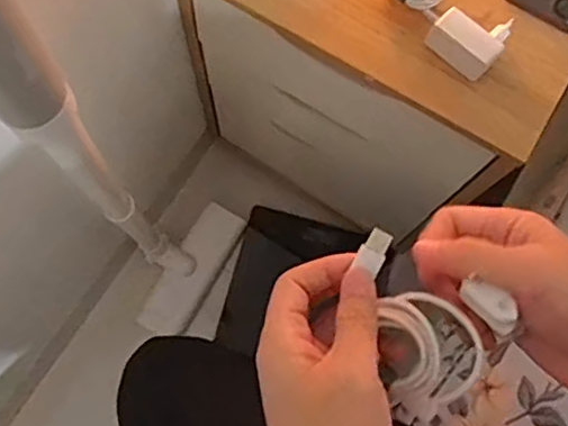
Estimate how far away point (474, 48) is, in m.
0.57
